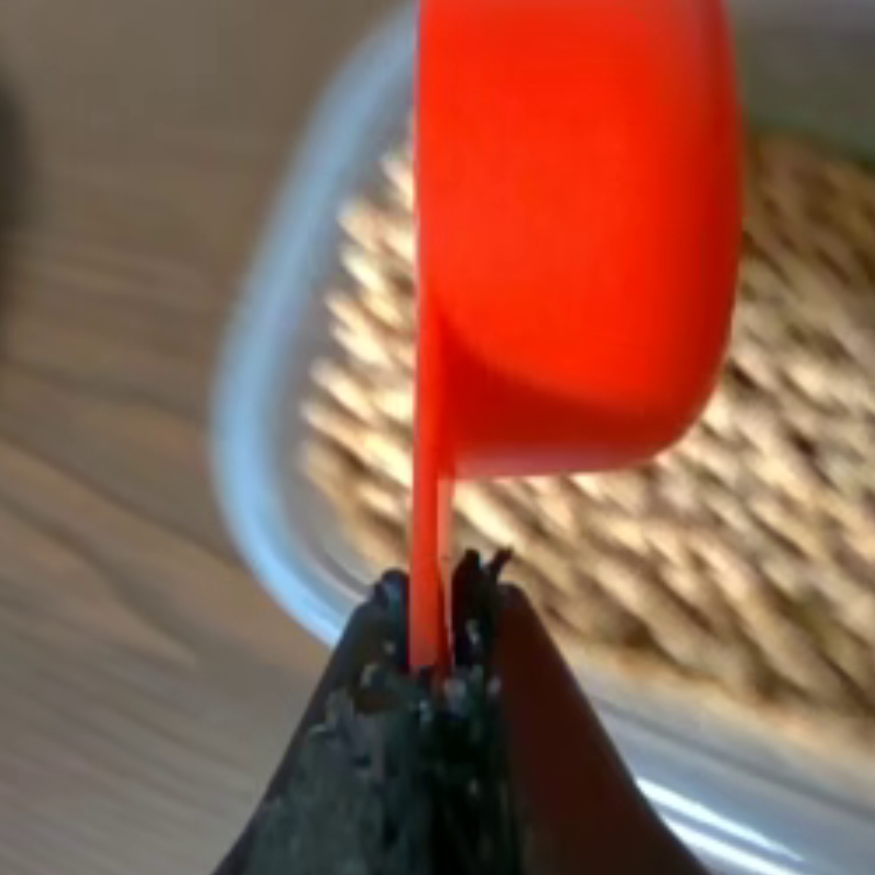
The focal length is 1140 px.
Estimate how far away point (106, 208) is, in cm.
30.8
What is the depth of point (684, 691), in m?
0.158
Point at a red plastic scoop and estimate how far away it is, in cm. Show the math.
Pixel: (572, 99)
Opposite edges: (418, 279), (733, 283)
Size in the image = √((733 − 418)² + (283 − 279)²) = 315 px
Actual size ≈ 2.9 cm
Distance = focal length × actual size ÷ size in the image = 1140 × 2.9 ÷ 315 = 10.5 cm
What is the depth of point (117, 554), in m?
0.269
